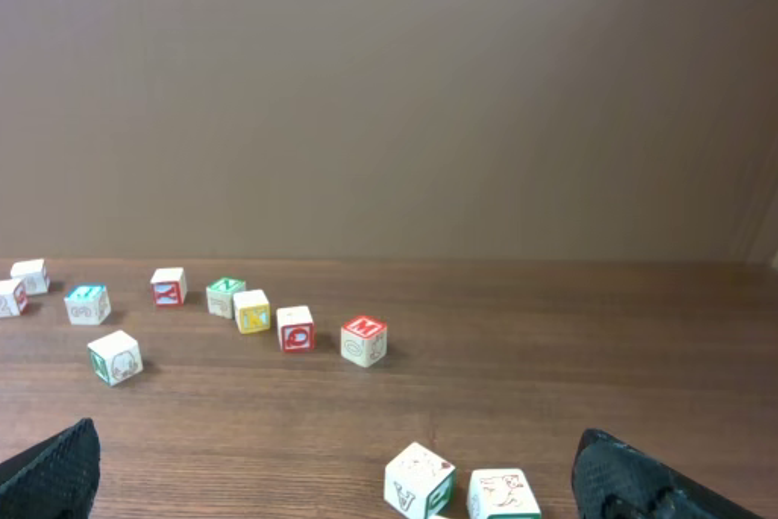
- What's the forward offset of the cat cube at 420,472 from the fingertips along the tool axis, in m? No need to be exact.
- Close to 0.14 metres.
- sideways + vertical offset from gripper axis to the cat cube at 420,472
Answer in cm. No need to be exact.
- The gripper should go 5 centimetres to the right and 16 centimetres down.
